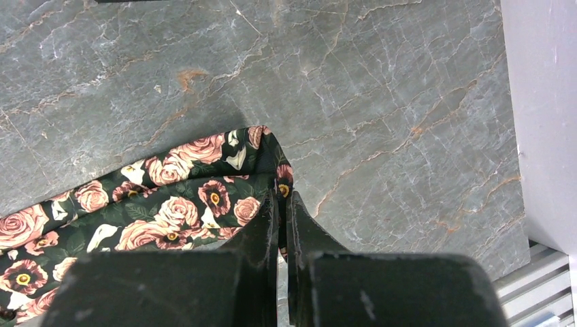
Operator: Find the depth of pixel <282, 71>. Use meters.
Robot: 0.207 m.
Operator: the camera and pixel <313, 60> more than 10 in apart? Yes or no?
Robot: no
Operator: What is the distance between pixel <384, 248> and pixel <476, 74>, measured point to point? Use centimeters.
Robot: roughly 16.8 cm
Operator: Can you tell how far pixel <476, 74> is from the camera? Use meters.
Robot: I'd estimate 0.248 m.
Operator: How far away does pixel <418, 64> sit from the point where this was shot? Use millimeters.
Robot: It's about 233 mm away.
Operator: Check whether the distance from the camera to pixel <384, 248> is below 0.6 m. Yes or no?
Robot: yes
